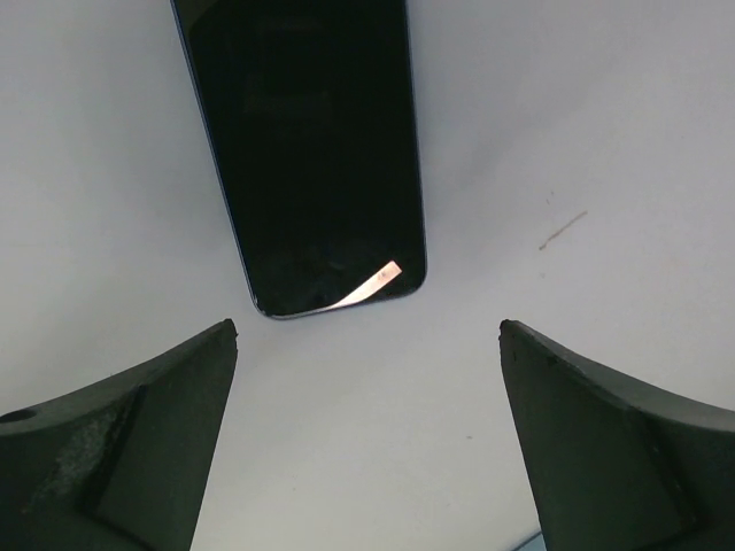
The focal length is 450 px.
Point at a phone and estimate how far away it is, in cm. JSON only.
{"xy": [304, 88], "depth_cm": 14.5}
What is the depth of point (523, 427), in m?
0.127
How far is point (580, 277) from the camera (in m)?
0.206
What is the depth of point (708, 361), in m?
0.247
